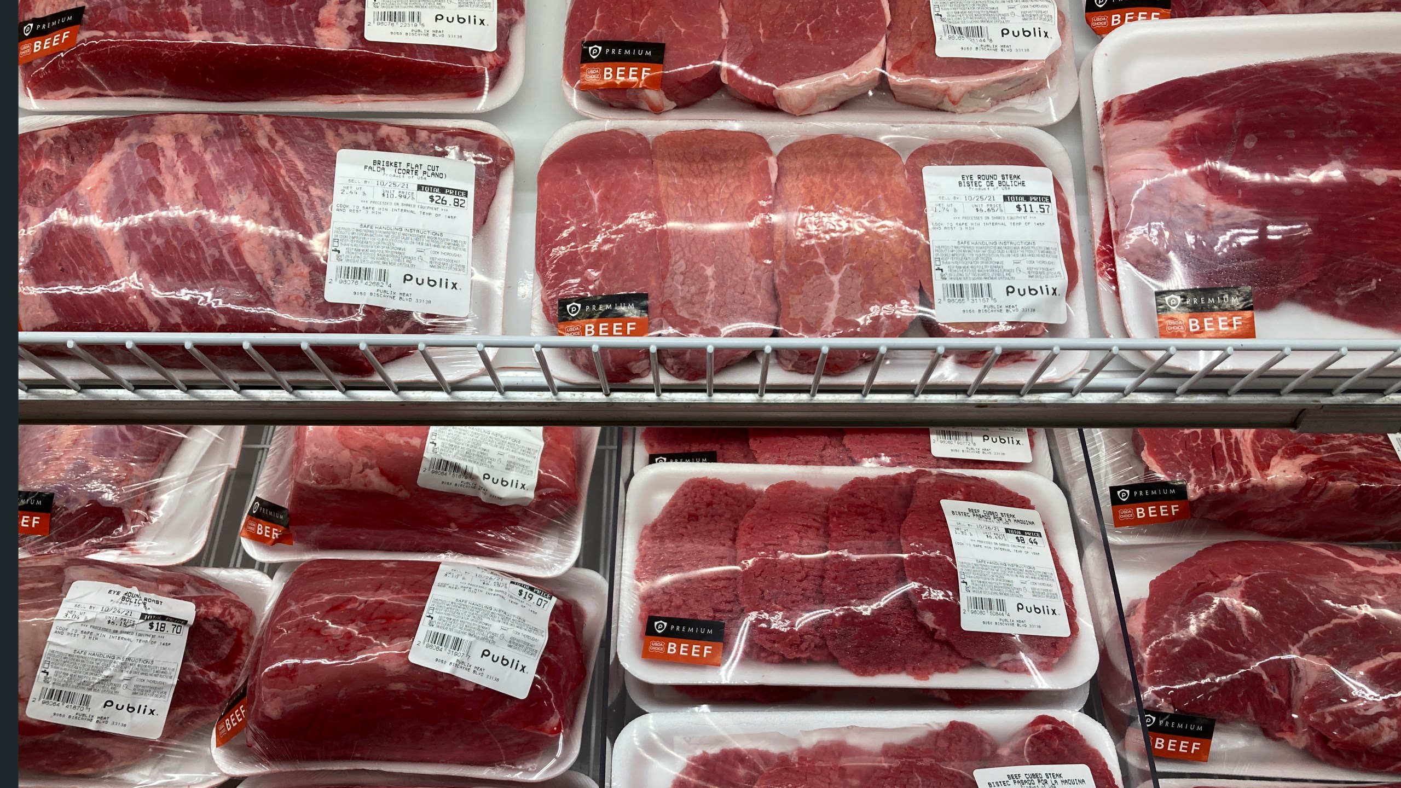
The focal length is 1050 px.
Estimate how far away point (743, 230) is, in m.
0.523
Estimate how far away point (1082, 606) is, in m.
0.578
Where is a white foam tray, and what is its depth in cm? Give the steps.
Position in the image: (901, 146)
Edge pixels: (536, 280), (1082, 268)
Span in pixels = √((1082 − 536)² + (280 − 268)²) = 546 px
Real span ≈ 27.5 cm
Distance from the camera = focal length × real span / span in pixels = 1050 × 27.5 / 546 = 52.9 cm
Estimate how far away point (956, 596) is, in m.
0.552
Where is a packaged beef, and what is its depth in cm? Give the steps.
Position in the image: (862, 749)
Edge pixels: (614, 753), (1110, 749)
Span in pixels = √((1110 − 614)² + (753 − 749)²) = 496 px
Real span ≈ 25.6 cm
Distance from the camera = focal length × real span / span in pixels = 1050 × 25.6 / 496 = 54.2 cm
